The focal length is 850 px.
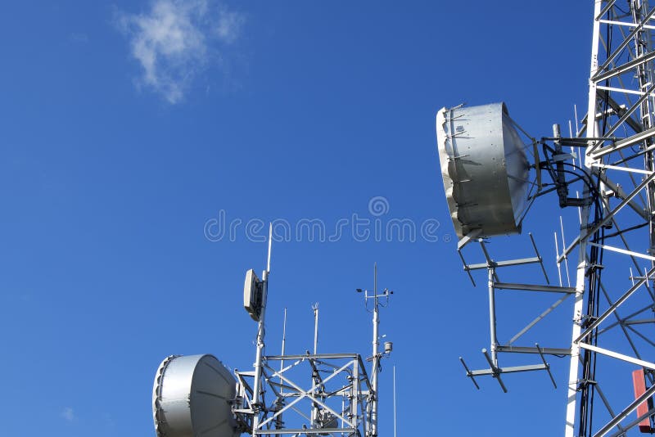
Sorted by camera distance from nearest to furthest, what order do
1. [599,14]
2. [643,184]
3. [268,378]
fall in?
1. [643,184]
2. [599,14]
3. [268,378]

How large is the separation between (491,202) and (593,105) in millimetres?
4162

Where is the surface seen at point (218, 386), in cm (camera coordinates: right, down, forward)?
(-379, 584, 2952)

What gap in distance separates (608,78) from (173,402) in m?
16.9

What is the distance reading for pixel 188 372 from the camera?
28641 millimetres

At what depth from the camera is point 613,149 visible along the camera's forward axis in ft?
65.0

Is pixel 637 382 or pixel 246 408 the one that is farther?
pixel 246 408

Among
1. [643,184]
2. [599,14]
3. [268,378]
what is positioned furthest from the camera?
[268,378]

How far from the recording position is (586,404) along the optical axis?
18.7 meters

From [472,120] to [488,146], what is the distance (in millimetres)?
925

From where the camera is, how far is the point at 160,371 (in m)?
29.1

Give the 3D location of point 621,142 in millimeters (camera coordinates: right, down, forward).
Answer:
(6763, -1745, 19609)

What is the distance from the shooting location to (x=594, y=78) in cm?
2178

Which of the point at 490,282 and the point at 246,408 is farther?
the point at 246,408

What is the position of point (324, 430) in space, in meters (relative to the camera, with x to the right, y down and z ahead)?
(-0.09, 6.92, 27.72)

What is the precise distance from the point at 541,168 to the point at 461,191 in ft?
9.16

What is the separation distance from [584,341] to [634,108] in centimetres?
539

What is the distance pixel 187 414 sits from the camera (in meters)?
28.0

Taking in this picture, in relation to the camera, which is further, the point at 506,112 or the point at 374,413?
the point at 374,413

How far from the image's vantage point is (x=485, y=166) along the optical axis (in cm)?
1981

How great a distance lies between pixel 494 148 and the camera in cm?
1980

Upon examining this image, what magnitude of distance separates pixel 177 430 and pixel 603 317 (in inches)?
602

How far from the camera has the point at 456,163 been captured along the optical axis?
20016 millimetres
